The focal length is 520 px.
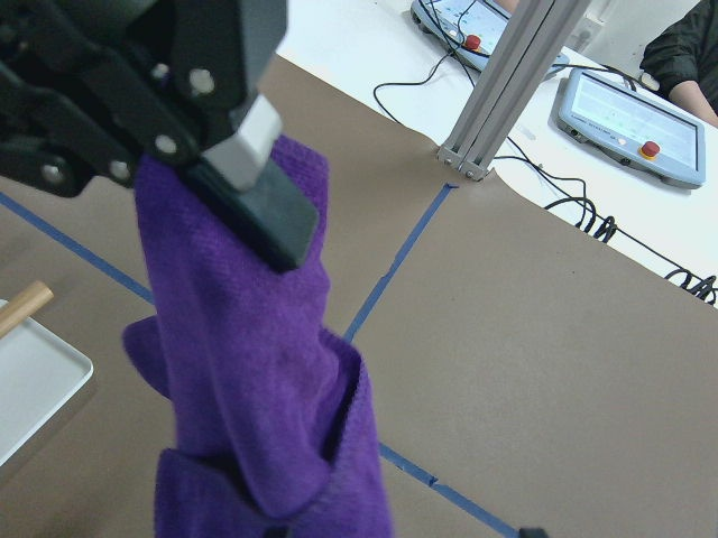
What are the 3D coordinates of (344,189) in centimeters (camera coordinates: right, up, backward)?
(-1.8, 9.2, -61.5)

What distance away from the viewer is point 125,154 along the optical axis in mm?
134

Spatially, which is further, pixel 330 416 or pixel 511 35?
pixel 511 35

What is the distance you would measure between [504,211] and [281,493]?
1.857 feet

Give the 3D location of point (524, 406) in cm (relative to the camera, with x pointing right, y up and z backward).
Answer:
(16.1, -13.7, -51.1)

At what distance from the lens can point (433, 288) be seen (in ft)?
1.85

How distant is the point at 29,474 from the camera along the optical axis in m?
0.37

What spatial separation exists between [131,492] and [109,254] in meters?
0.22

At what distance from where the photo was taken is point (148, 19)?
114mm

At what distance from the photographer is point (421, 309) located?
544mm

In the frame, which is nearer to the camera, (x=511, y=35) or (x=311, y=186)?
(x=311, y=186)

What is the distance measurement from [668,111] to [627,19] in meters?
1.38

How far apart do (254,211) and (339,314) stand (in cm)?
38.6

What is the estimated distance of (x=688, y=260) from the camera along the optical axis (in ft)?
2.83

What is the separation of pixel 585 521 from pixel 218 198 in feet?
1.54

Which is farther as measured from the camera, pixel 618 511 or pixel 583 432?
pixel 583 432

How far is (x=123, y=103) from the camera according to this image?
120mm

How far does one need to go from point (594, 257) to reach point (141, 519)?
0.57 meters

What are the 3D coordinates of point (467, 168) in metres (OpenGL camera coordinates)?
(0.138, 0.127, -0.668)

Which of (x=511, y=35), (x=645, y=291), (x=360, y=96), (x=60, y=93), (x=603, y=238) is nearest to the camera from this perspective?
(x=60, y=93)

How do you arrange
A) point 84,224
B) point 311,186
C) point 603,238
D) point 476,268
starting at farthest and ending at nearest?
point 603,238, point 476,268, point 84,224, point 311,186

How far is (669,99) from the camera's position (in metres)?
1.44

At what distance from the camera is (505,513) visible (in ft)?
1.46
